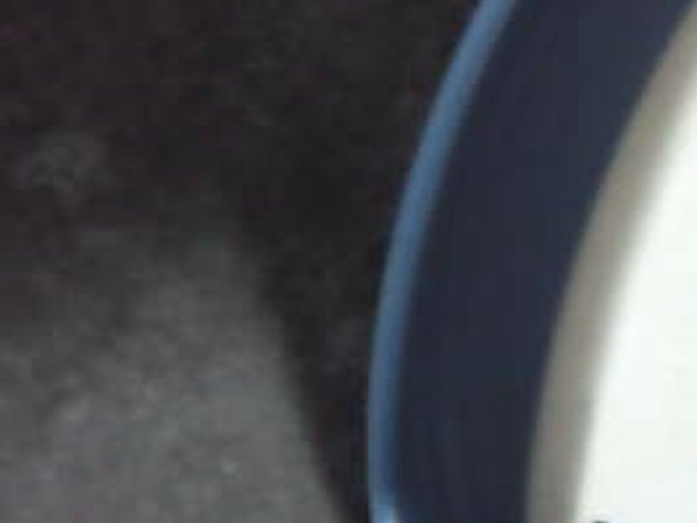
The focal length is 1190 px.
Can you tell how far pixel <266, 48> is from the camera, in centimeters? ~15.0 centimeters
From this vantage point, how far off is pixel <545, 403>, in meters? ~0.136 meters
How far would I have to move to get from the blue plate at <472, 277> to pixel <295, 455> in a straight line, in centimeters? ~3.4 centimeters
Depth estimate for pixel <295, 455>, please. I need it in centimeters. ~16.4 centimeters
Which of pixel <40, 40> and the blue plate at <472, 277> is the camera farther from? the blue plate at <472, 277>
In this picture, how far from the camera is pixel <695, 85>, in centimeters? ~13.0 centimeters
